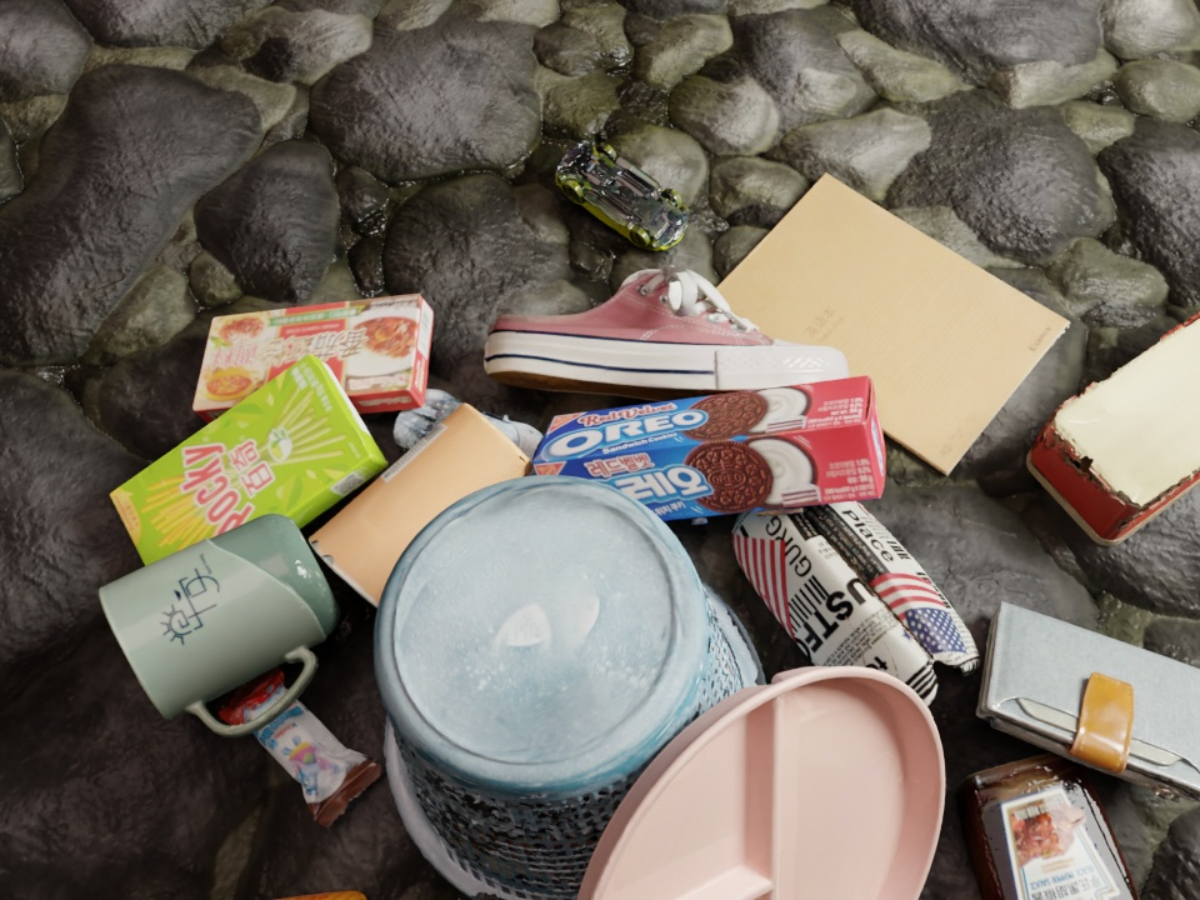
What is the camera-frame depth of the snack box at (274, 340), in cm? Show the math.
Opposite edges: (201, 366), (430, 351)
True size parallel to the image plane ≈ 15.3 cm
Apparent size = √((430 - 201)² + (366 - 351)²) = 229 px
Focal length ≈ 1150 px
Distance = focal length · true size / apparent size = 1150 · 15.3 / 229 = 76.8 cm
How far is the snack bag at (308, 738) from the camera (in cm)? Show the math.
Opposite edges: (242, 686), (352, 800)
True size parallel to the image plane ≈ 9.2 cm
Apparent size = √((352 - 242)² + (800 - 686)²) = 158 px
Distance = focal length · true size / apparent size = 1150 · 9.2 / 158 = 67.0 cm
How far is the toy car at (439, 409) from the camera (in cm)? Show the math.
Opposite edges: (394, 424), (542, 434)
True size parallel to the image plane ≈ 9.7 cm
Apparent size = √((542 - 394)² + (434 - 424)²) = 148 px
Distance = focal length · true size / apparent size = 1150 · 9.7 / 148 = 75.4 cm
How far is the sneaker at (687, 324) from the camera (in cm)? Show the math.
Opposite edges: (499, 382), (839, 350)
True size parallel to the image plane ≈ 22.2 cm
Apparent size = √((839 - 499)² + (382 - 350)²) = 342 px
Distance = focal length · true size / apparent size = 1150 · 22.2 / 342 = 74.6 cm
